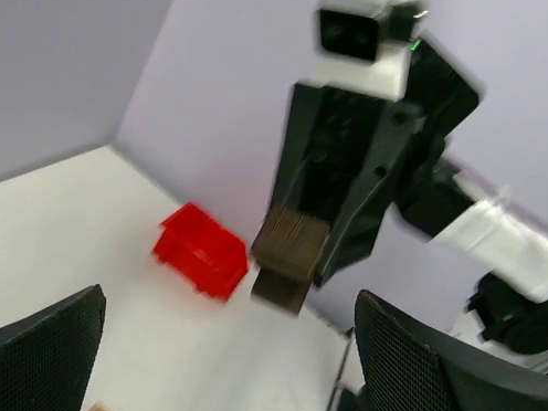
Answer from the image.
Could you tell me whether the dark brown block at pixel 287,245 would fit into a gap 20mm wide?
no
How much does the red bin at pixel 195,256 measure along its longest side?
186mm
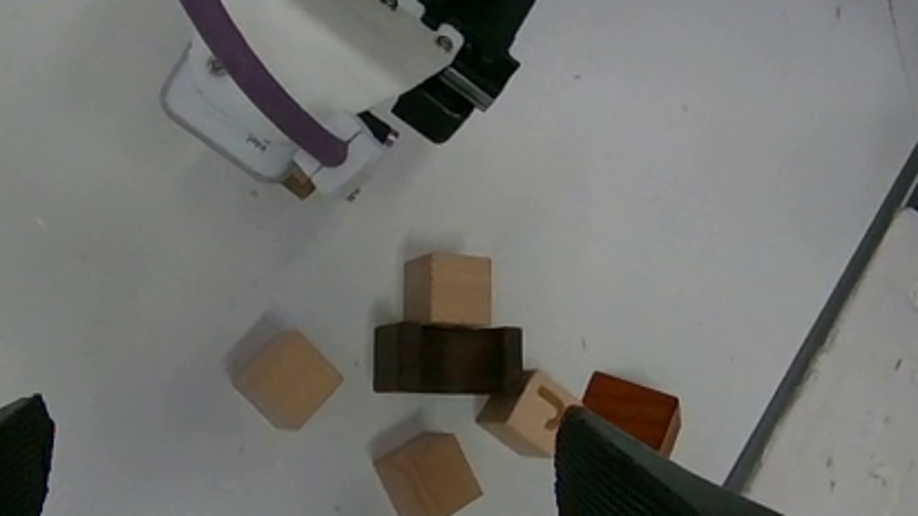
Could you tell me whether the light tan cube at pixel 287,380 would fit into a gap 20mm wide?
no
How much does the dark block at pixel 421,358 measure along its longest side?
65mm
